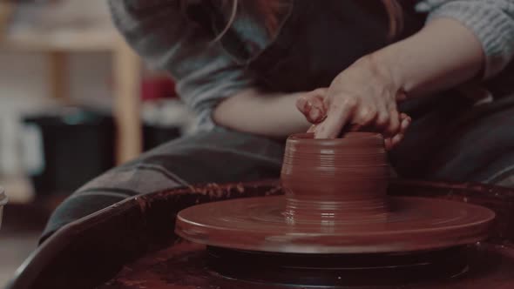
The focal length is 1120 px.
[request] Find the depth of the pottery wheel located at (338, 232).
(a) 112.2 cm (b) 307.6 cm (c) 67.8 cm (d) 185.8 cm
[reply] (a)
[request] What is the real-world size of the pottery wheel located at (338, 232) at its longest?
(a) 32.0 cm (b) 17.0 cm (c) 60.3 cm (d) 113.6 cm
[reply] (a)
